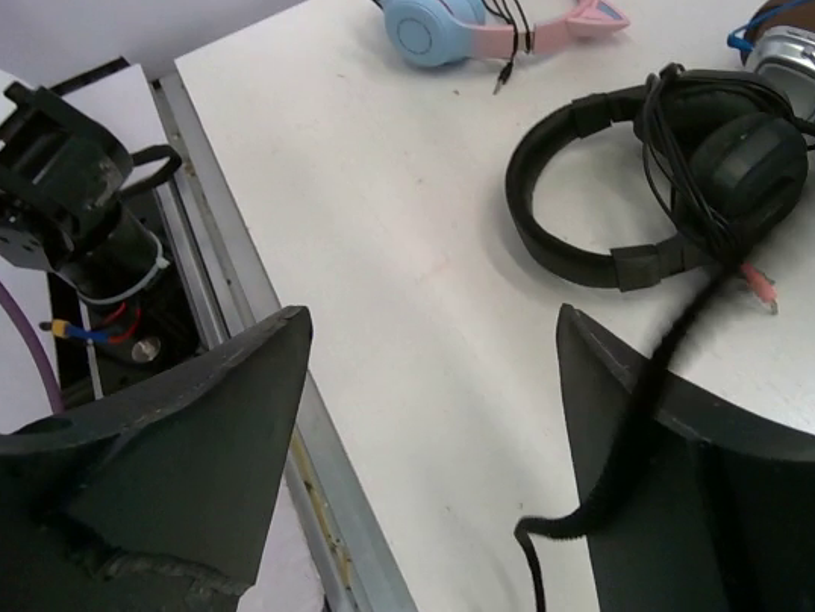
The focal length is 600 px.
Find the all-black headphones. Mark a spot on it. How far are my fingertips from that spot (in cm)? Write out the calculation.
Where the fingertips would meet: at (431, 323), depth ≈ 14.9 cm
All-black headphones: at (723, 135), depth ≈ 33.8 cm
Ahead = object depth - fingertip depth = 33.8 - 14.9 = 18.9 cm
Right of the fingertips ≈ 15.9 cm
Down from the fingertips ≈ -8.6 cm
Straight-line distance = √(ahead² + right² + down²) = √(18.9² + 15.9² + (-8.6)²) = 26.2 cm
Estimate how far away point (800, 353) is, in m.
0.331
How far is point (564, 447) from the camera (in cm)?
32.3
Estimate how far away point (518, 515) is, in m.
0.305
